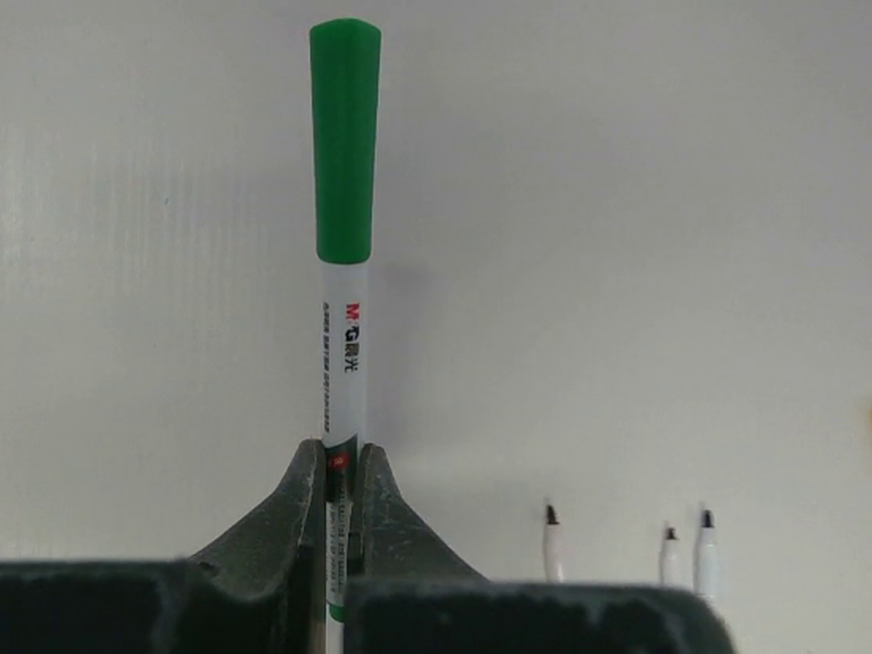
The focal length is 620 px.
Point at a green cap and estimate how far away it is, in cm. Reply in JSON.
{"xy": [342, 43], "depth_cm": 10.0}
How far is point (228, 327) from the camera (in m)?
0.195
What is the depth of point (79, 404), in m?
0.183
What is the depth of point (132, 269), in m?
0.186
